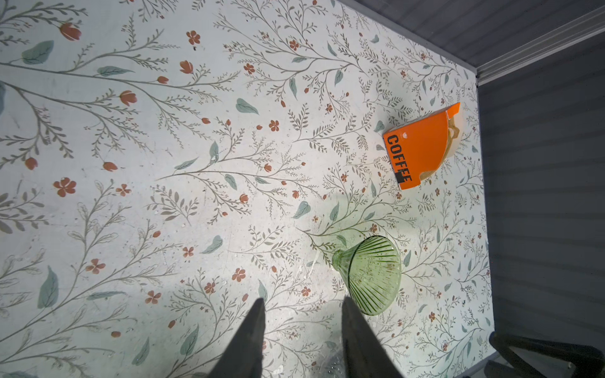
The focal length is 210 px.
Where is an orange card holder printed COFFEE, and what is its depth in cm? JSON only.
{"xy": [419, 147], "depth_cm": 36.6}
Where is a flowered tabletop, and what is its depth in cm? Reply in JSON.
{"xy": [164, 196], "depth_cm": 24.7}
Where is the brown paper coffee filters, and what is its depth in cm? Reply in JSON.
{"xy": [455, 130], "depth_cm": 34.9}
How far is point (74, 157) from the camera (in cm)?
21.5
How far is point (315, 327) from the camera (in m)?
0.324
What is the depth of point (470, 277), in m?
0.519
